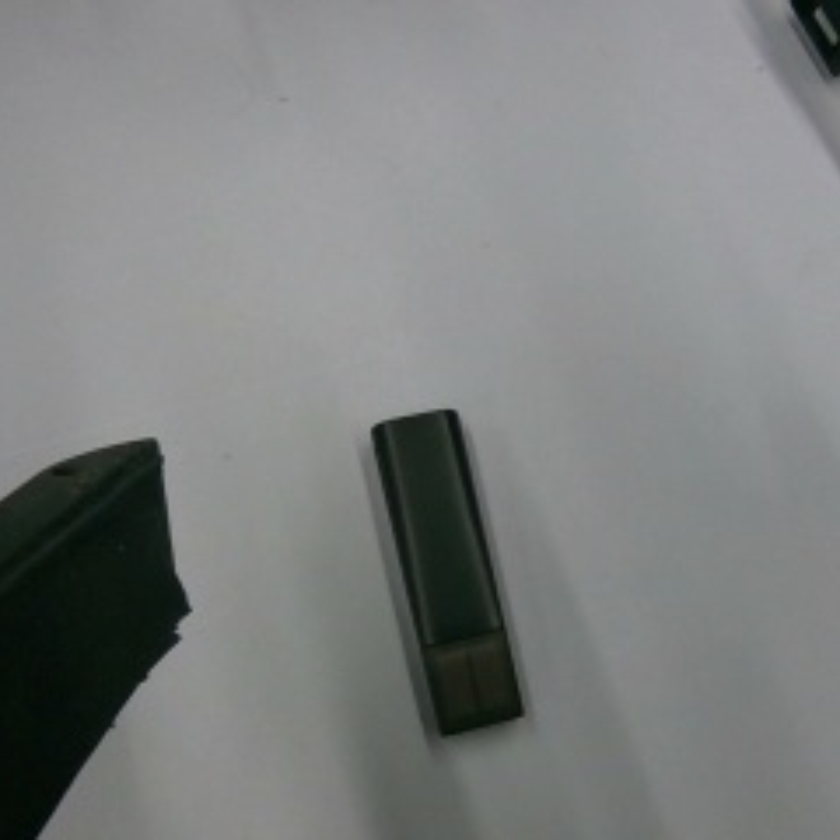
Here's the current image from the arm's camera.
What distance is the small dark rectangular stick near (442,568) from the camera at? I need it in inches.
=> 5.8 in
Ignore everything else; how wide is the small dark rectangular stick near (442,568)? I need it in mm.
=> 17 mm
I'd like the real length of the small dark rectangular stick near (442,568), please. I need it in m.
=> 0.062 m
